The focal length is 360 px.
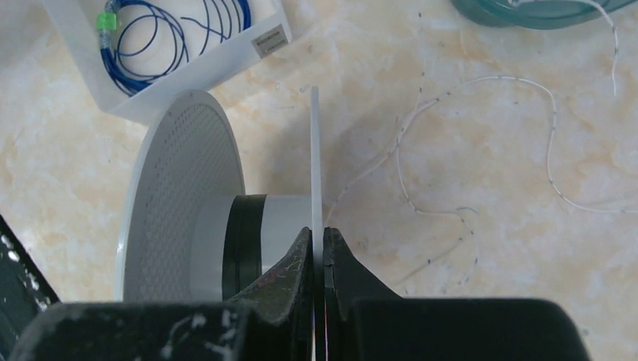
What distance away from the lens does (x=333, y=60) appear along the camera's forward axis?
0.34 meters

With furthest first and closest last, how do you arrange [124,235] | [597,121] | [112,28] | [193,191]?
[112,28] > [597,121] > [193,191] > [124,235]

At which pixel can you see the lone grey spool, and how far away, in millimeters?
[179, 190], 159 millimeters

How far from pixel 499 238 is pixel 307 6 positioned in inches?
11.10

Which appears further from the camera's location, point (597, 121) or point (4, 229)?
point (4, 229)

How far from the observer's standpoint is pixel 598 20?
0.32 metres

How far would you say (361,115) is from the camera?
0.34 m

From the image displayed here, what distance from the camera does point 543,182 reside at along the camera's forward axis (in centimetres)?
31.8

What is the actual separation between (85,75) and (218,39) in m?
0.12

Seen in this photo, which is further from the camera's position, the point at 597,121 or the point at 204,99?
the point at 597,121

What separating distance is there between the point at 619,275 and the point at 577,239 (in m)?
0.05

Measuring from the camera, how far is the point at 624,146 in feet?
1.03

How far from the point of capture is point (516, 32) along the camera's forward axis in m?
0.33

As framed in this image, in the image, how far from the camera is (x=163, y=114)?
14.7cm

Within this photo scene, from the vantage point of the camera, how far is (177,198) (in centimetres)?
15.6

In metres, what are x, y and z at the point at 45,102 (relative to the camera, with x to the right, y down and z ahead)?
(-0.271, -0.077, 0.362)

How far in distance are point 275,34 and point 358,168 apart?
5.46 inches

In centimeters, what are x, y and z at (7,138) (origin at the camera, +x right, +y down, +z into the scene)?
(-30.8, -4.2, 36.4)
